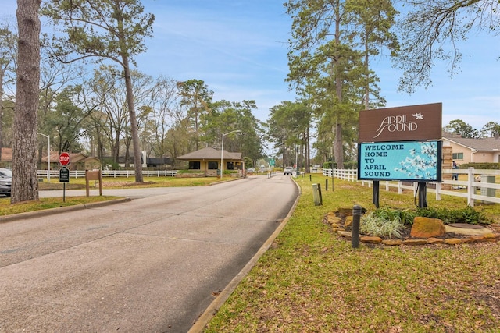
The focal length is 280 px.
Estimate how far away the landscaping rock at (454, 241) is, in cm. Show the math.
Endpoints: (444, 241), (462, 241)
Real size ≈ 35.0 cm
Size in the image = 462 − 444 = 18 px
Depth = focal length × real size / size in the image = 280 × 35.0 / 18 = 544.4 cm
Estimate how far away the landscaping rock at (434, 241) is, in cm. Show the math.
Endpoints: (426, 240), (443, 240)
Real size ≈ 32.6 cm
Size in the image = 443 − 426 = 17 px
Depth = focal length × real size / size in the image = 280 × 32.6 / 17 = 536.9 cm
